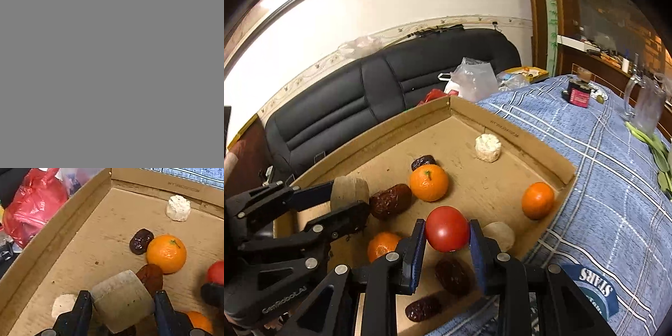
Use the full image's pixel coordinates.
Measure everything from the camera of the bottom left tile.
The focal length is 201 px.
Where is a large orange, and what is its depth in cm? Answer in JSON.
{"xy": [166, 254], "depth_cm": 16.4}
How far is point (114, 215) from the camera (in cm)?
23.7
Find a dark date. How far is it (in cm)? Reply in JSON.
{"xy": [141, 241], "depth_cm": 18.7}
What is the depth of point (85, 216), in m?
0.228
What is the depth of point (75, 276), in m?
0.176
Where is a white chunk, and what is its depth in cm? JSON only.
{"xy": [178, 208], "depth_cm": 22.4}
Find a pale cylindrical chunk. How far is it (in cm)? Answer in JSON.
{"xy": [123, 305], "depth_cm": 10.7}
